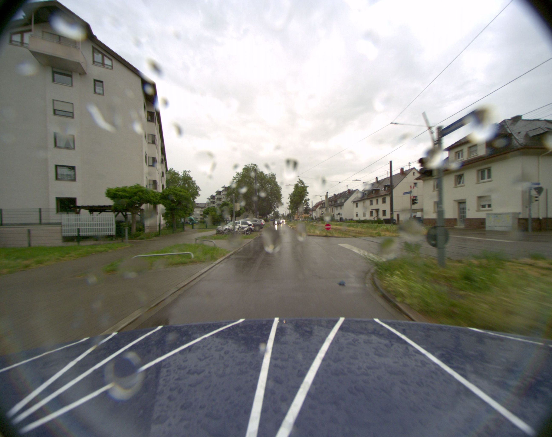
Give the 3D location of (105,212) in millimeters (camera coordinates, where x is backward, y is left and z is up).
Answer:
(-17277, 15322, 724)

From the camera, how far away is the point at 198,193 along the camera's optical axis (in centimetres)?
6937

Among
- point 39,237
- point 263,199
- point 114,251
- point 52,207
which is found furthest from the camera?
point 263,199

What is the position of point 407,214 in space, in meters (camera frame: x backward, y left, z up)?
(-33.71, -22.73, 1.09)

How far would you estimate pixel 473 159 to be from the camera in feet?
66.0

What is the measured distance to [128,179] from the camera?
18929 mm

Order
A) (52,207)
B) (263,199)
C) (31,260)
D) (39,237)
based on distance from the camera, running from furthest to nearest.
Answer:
(263,199), (52,207), (39,237), (31,260)

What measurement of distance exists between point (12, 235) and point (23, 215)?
121 inches

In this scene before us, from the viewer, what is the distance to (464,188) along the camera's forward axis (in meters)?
21.1

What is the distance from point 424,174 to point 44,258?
14.1 metres

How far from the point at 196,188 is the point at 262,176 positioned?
2977 cm

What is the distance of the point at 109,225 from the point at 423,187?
50287mm

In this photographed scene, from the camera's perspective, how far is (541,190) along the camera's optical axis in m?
15.2

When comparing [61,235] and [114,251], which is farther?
[61,235]

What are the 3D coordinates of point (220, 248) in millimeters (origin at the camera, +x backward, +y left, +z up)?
(-11072, 3238, -1608)

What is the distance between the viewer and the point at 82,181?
56.5 feet

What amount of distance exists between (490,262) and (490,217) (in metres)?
20.3

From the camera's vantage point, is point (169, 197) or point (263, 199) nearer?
point (169, 197)

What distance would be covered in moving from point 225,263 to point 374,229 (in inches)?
784

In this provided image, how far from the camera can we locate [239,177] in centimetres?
6198

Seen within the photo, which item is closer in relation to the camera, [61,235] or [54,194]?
[61,235]

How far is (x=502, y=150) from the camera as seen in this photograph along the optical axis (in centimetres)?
1723

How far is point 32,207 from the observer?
15979 mm
